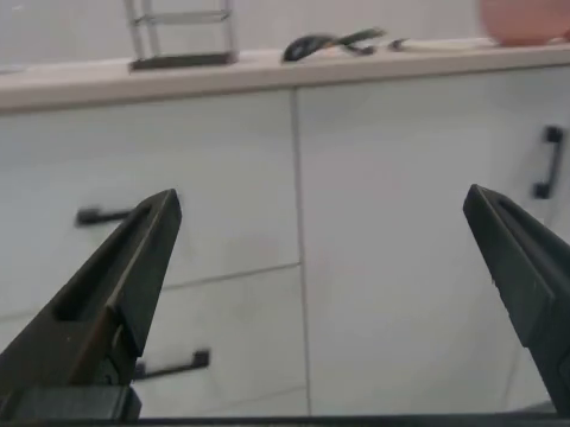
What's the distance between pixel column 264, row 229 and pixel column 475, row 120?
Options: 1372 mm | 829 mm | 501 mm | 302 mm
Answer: 302 mm
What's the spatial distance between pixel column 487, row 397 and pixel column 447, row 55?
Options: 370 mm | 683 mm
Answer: 683 mm
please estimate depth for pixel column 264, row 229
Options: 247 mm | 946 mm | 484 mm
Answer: 484 mm
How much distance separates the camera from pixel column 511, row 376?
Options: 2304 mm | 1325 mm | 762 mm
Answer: 762 mm
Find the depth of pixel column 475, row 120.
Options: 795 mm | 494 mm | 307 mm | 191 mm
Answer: 494 mm
